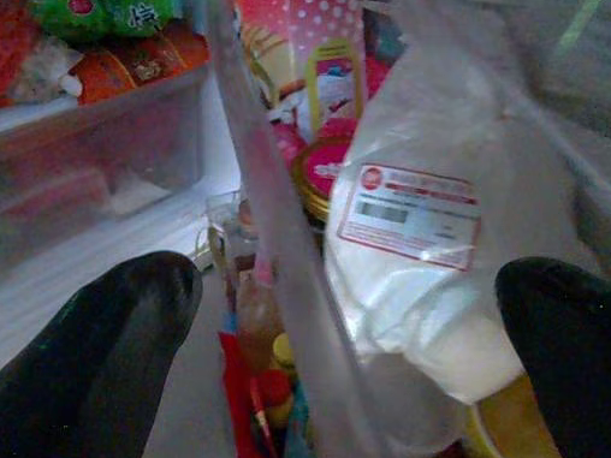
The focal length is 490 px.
Measured in 3D, the distance from pixel (177, 242) to pixel (182, 244) is 9 mm.
Of pixel (182, 244) and pixel (555, 334), the one with the larger depth is pixel (182, 244).
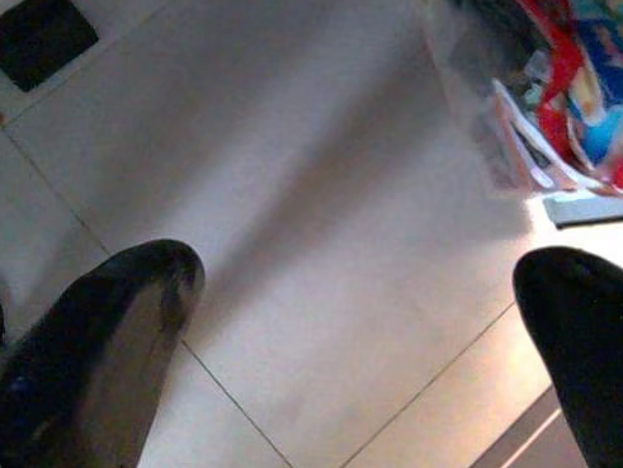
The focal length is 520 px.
Measured in 3D, the distance from pixel (523, 261) to the tile floor at (288, 168) is 554 mm.
Of pixel (523, 261) and the tile floor at (288, 168), the one with the larger depth is the tile floor at (288, 168).
